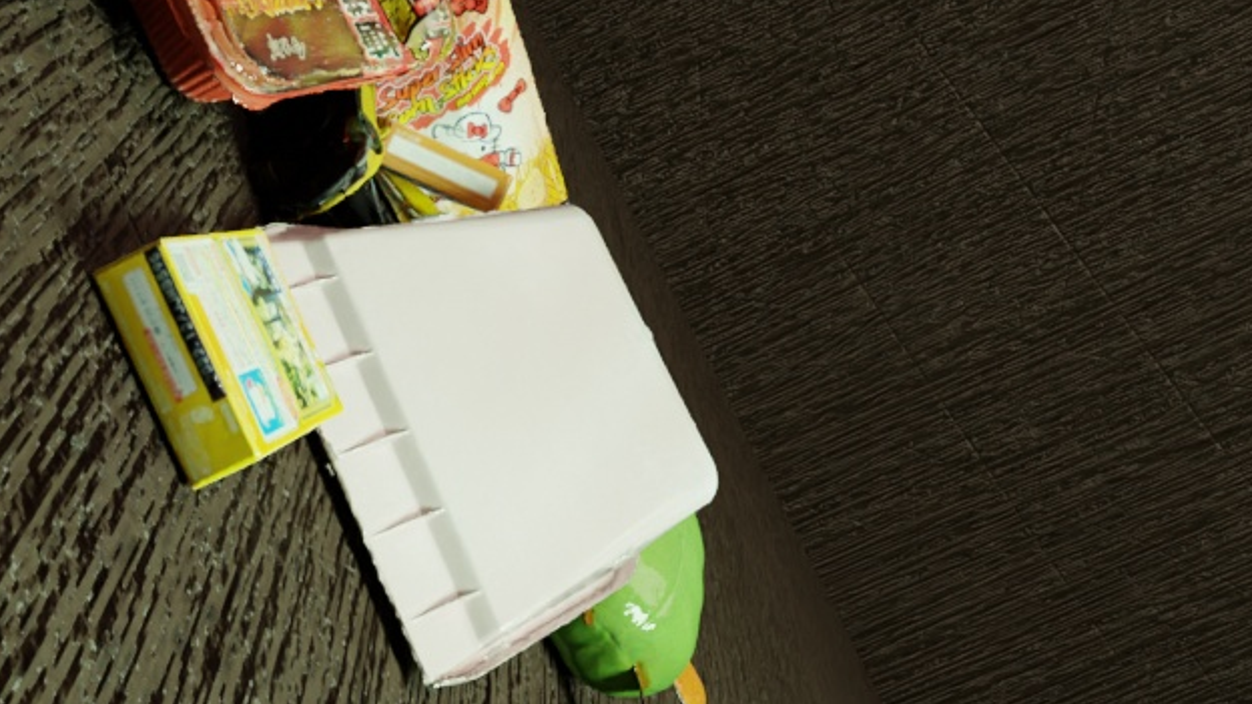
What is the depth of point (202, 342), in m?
0.699
